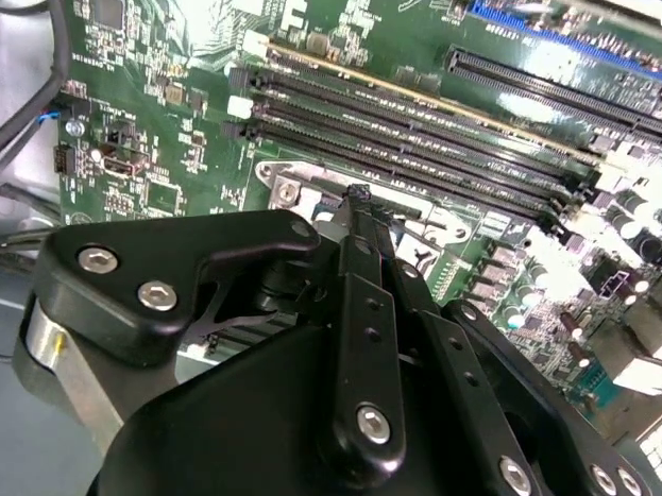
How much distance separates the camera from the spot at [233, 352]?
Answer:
Roughly 24.2 centimeters.
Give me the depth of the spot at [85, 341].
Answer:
Roughly 6.9 centimeters.
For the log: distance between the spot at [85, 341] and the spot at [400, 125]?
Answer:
Roughly 13.9 centimeters.
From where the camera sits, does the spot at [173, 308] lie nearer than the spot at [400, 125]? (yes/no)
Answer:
Yes.
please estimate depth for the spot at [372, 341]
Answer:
Roughly 8.0 centimeters.
